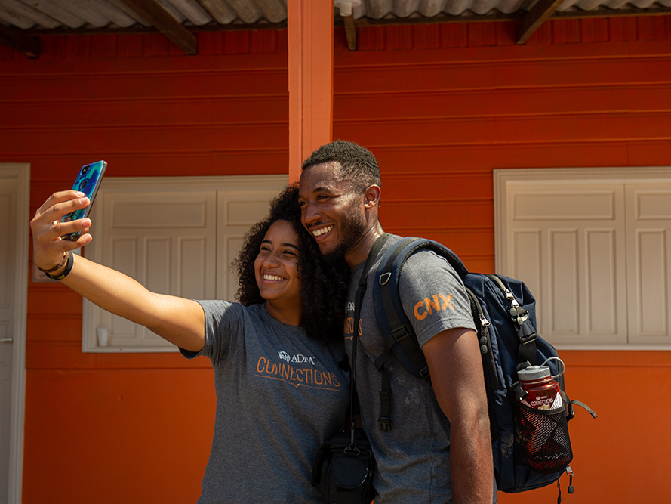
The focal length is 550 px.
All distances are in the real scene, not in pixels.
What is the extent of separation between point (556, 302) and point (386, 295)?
3024 mm

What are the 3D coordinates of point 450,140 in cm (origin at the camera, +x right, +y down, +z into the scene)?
(87, -84, 420)

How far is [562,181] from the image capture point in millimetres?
4150

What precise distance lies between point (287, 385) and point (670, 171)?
145 inches

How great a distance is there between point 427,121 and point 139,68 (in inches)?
90.1

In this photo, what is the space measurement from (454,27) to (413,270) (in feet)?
10.6

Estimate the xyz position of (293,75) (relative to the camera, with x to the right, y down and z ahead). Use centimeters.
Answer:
(-16, -67, 210)

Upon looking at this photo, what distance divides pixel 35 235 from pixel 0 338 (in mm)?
3610

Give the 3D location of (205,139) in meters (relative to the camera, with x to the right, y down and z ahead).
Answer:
(-1.01, -0.87, 4.26)

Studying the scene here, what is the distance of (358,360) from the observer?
1690 mm

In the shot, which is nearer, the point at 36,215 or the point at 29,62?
the point at 36,215

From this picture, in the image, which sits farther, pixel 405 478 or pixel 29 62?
pixel 29 62

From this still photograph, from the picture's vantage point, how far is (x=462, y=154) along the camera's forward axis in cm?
421

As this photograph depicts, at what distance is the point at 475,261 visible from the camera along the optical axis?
4.13 m

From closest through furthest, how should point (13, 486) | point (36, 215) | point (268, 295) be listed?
point (36, 215), point (268, 295), point (13, 486)

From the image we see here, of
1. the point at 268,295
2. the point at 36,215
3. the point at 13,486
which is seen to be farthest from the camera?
the point at 13,486

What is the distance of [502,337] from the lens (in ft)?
5.33

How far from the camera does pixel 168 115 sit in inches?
169

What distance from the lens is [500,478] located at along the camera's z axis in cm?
163

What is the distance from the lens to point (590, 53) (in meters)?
4.17

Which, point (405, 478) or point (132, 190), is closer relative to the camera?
point (405, 478)

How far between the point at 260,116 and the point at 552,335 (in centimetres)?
276

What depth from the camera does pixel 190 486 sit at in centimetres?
413
